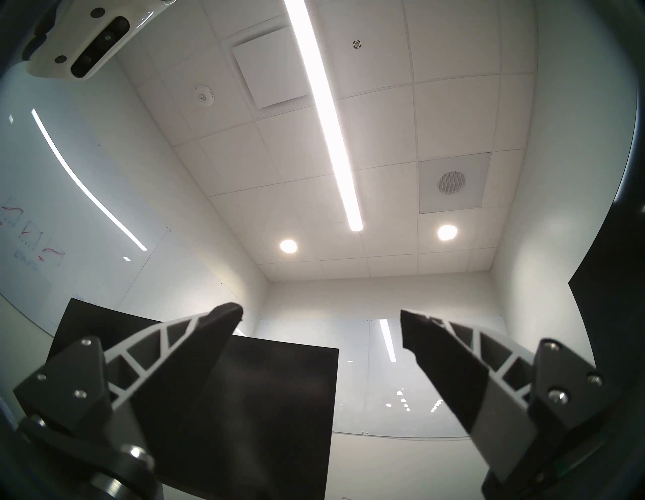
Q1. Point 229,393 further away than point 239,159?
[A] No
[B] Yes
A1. A

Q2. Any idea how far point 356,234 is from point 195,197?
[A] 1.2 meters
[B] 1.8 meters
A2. B

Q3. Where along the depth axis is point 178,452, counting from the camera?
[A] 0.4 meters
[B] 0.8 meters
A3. A

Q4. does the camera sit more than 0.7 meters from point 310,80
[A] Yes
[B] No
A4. A

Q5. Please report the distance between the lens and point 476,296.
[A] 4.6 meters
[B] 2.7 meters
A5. B

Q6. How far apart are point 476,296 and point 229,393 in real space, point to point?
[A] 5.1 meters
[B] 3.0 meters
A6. B

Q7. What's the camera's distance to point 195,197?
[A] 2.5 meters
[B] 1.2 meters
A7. A

